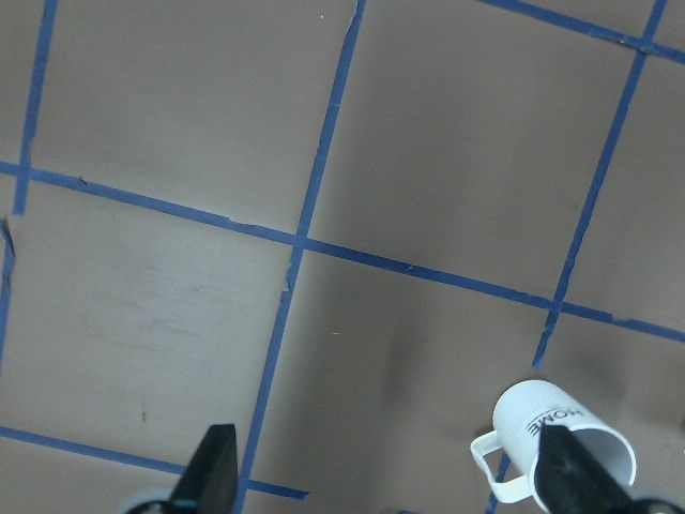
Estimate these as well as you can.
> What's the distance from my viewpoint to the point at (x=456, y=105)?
Looks like 43 cm.
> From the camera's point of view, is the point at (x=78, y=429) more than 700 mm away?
no
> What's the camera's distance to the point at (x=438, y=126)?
43 cm or so.
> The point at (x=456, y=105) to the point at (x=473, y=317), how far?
Just about 19 cm.
